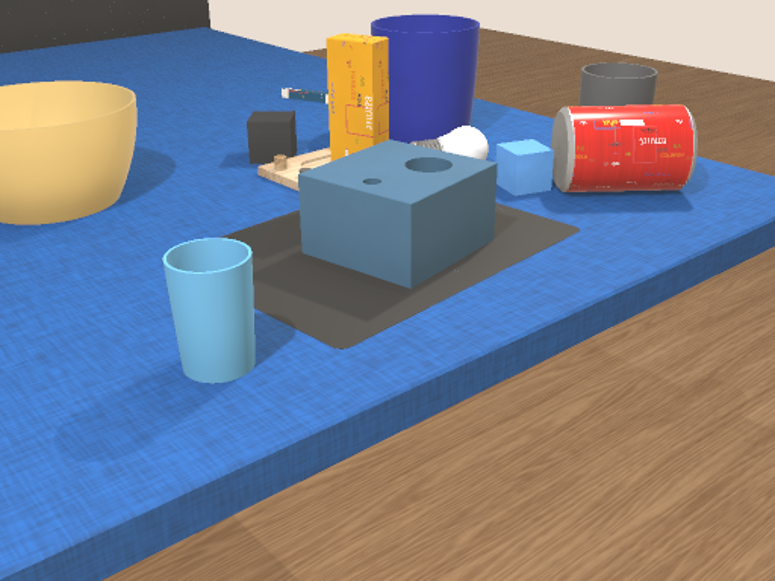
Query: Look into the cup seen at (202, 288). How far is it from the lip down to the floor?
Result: 6.8 cm
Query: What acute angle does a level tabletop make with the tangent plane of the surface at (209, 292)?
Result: 88 degrees
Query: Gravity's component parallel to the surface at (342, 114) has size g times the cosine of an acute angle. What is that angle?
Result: 0 degrees
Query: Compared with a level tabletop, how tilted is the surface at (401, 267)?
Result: 90 degrees
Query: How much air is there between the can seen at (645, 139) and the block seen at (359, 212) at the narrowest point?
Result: 10.6 cm
